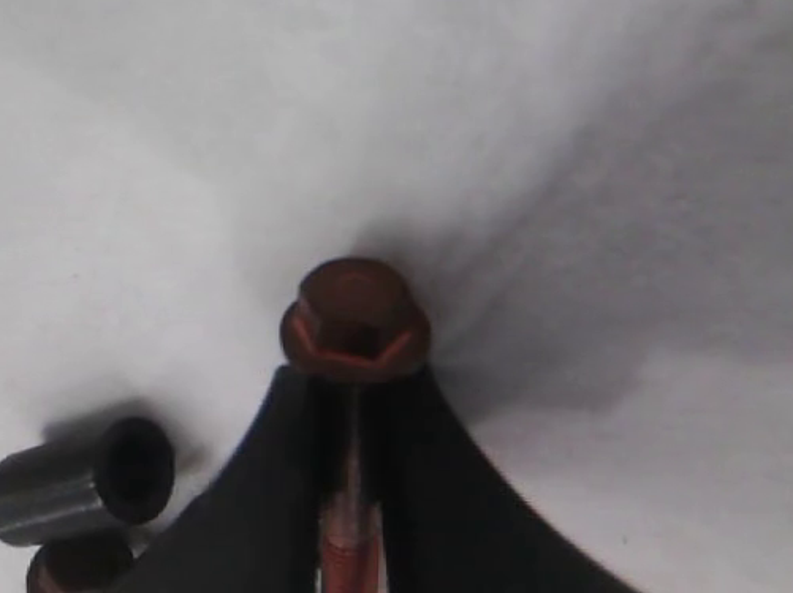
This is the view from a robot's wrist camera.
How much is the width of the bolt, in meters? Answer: Looks like 0.019 m.
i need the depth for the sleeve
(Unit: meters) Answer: 0.126 m.
